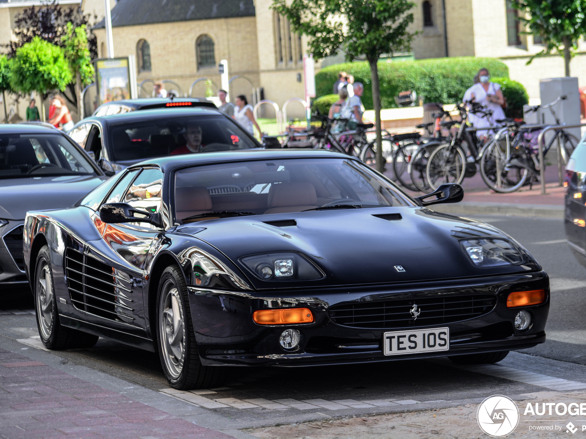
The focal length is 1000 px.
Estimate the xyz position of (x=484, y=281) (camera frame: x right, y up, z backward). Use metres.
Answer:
(0.97, -0.32, -5.11)

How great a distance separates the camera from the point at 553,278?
909cm

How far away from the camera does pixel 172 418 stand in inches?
181

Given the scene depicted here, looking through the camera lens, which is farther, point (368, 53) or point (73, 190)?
point (368, 53)

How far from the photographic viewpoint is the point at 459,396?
5054 millimetres

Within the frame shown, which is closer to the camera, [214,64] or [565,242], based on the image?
[565,242]

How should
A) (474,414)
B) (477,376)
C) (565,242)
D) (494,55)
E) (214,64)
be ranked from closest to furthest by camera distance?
(474,414) → (477,376) → (565,242) → (494,55) → (214,64)

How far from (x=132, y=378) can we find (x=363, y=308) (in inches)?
64.8

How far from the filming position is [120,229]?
245 inches

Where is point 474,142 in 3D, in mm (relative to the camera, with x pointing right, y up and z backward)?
(3104, 1321, -17110)

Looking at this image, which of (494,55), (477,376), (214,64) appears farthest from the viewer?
(214,64)

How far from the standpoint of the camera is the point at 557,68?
5772 centimetres

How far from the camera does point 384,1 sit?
61.9ft

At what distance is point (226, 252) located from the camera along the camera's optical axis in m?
5.10

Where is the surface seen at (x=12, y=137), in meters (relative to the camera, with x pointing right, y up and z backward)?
(-2.79, 0.82, -10.00)

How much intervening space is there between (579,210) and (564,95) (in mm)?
11454

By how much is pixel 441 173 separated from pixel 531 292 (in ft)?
37.8

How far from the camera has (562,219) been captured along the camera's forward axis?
13339 millimetres

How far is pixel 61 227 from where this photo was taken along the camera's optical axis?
6.81m

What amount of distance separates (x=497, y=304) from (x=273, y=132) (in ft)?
157

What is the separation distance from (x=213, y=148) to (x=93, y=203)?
419cm

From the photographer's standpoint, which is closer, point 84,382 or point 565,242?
point 84,382

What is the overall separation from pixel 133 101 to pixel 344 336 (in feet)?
32.5
